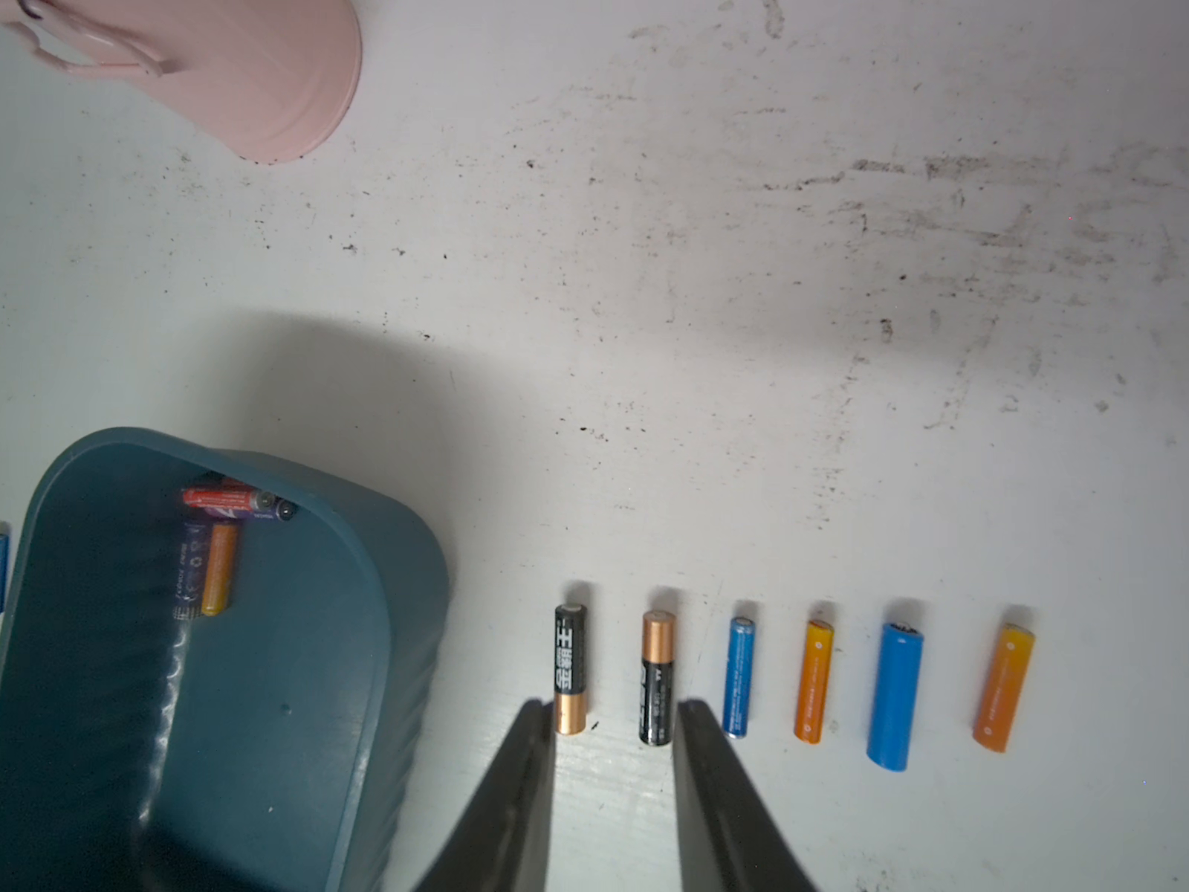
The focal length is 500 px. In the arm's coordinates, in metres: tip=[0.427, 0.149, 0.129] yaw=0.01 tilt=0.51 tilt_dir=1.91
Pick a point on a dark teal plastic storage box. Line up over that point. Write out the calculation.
Dark teal plastic storage box: pixel (421, 634)
Going straight down, the gripper lands at: (654, 575)
Offset right in the picture ≈ -0.087 m
Offset up in the picture ≈ -0.018 m
Picture right, in the arm's axes = (cos(yaw), sin(yaw)) = (cos(0.01), sin(0.01)) = (1.000, 0.010)
Picture up, in the arm's axes = (-sin(yaw), cos(yaw)) = (-0.010, 1.000)
Move = offset right * picture right + offset up * picture up = -0.087 * (1.000, 0.010) + (-0.018) * (-0.010, 1.000) = (-0.087, -0.019) m
New position = tip + move = (0.427, 0.149) + (-0.087, -0.019) = (0.340, 0.130) m
Distance to move = sqrt((-0.087)^2 + (-0.019)^2) = 0.089 m
Lined up to begin with (within 0.02 m)? 0.089 >= 0.02, so no
